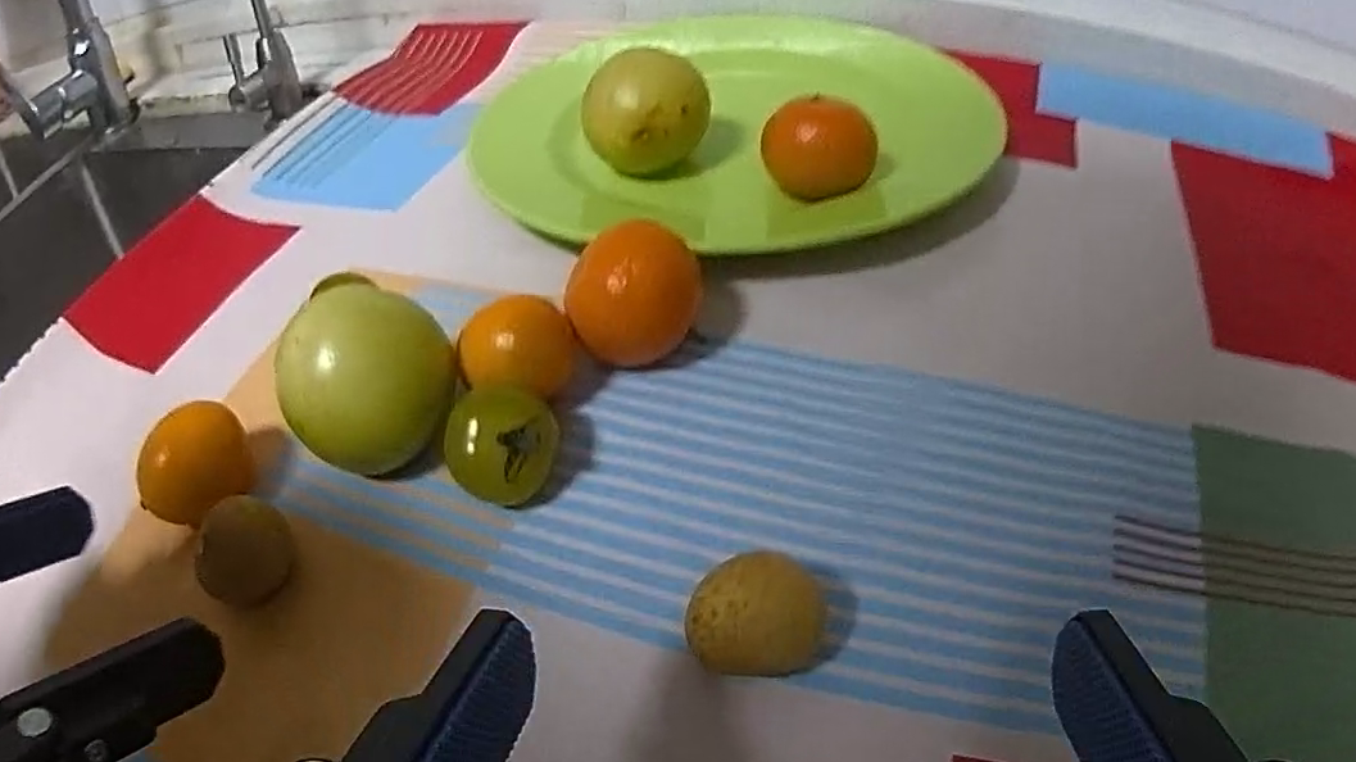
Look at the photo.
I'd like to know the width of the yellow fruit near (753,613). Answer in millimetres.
The yellow fruit near (753,613) is approximately 30 millimetres in width.

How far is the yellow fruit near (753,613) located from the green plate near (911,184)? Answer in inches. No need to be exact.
Straight-line distance, the yellow fruit near (753,613) to the green plate near (911,184): 7 inches.

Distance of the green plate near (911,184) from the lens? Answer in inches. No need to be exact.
The green plate near (911,184) has a depth from the camera of 11 inches.

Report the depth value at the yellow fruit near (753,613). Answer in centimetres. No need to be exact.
The range from the camera to the yellow fruit near (753,613) is 15 centimetres.

